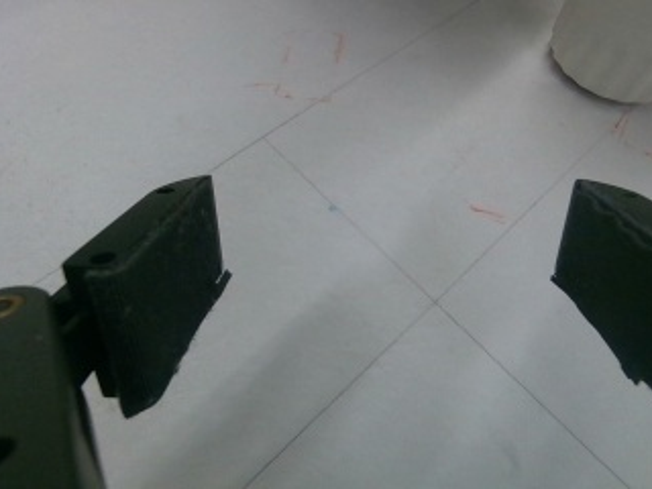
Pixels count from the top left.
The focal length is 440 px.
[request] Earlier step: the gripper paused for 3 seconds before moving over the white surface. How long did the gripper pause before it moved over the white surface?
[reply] 3 seconds
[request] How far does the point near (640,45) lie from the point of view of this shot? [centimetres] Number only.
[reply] 15.8
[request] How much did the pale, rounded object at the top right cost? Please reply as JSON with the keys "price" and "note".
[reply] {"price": null, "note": "The photo doesn't show what the object cost, so I can't tell."}
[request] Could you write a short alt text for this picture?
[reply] Dark gripper jaws over a white surface marked with thin lines and faint reddish scribbles, with a pale rounded object in the top right corner.
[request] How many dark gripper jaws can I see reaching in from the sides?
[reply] There are two dark gripper jaws, one on each side.
